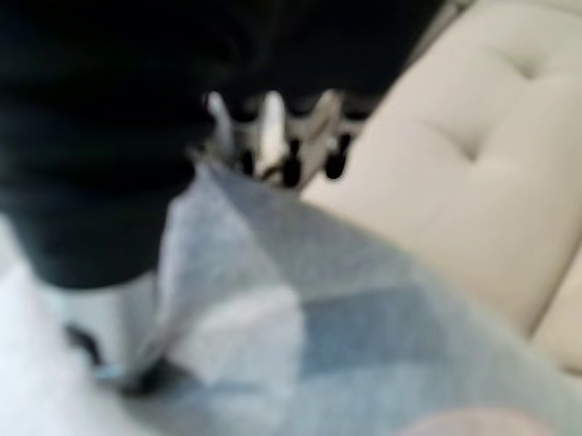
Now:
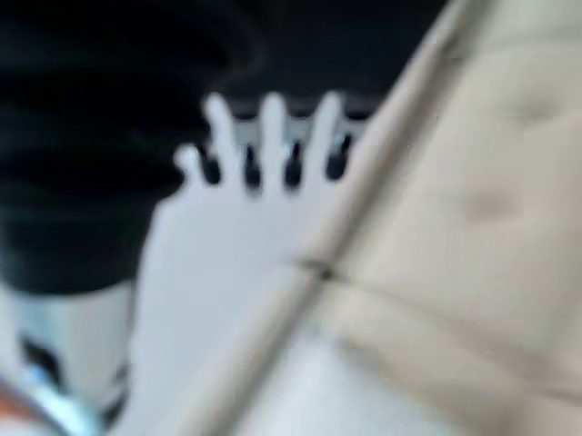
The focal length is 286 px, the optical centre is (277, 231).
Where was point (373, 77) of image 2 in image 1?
on the gripper
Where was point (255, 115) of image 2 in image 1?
on the gripper
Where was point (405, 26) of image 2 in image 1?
on the gripper
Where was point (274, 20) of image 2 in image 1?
on the gripper
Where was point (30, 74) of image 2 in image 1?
on the gripper
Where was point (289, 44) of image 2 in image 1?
on the gripper
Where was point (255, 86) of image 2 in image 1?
on the gripper
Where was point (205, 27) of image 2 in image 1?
on the gripper
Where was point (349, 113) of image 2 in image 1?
on the gripper
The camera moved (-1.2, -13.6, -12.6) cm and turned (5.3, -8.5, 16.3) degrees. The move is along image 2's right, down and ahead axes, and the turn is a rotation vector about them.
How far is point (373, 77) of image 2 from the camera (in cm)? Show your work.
Same point in image 1: it moves with the camera, so can't triangulate
Depth by eye ≈ 7.9 cm
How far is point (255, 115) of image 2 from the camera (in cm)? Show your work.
Same point in image 1: it moves with the camera, so can't triangulate
Depth by eye ≈ 11.9 cm
